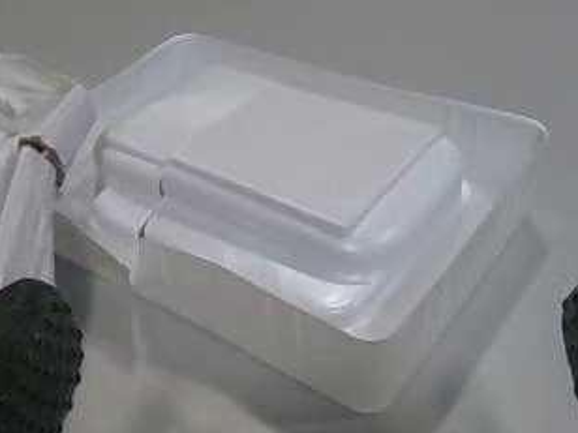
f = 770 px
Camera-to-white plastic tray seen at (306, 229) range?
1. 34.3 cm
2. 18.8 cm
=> 2
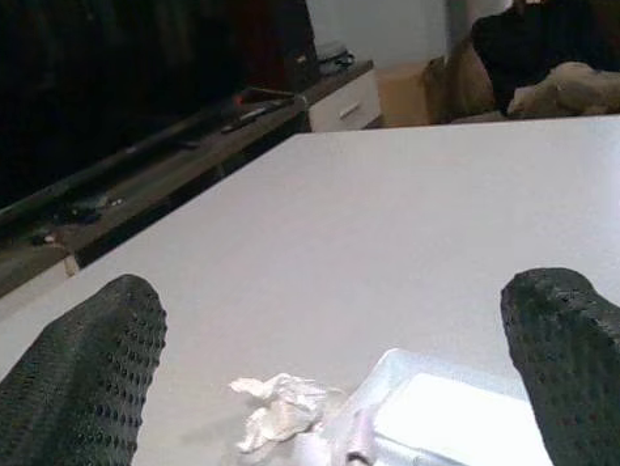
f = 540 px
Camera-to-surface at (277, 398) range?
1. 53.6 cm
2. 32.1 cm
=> 2
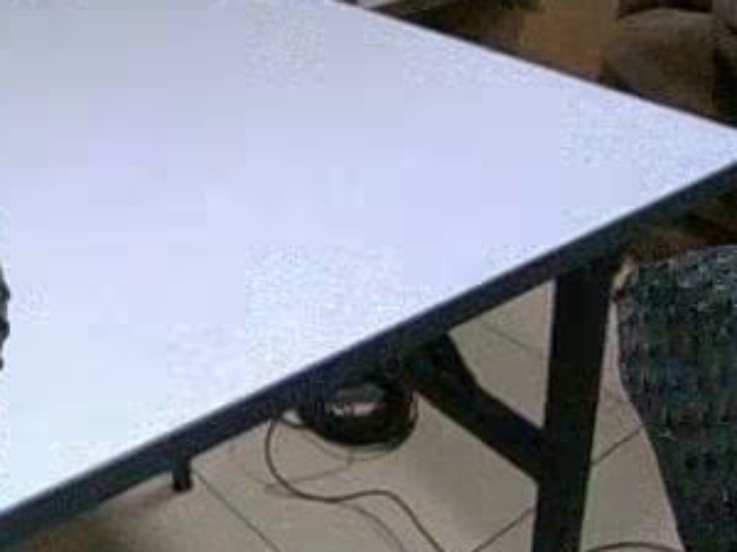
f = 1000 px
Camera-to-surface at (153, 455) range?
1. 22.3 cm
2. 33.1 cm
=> 2
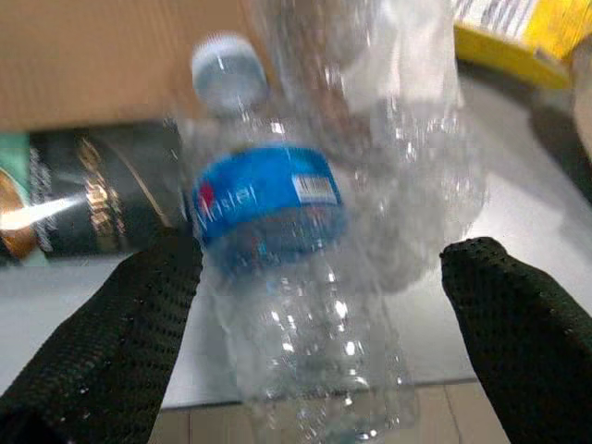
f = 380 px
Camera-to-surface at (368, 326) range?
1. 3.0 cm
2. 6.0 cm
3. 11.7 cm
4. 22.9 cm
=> 3
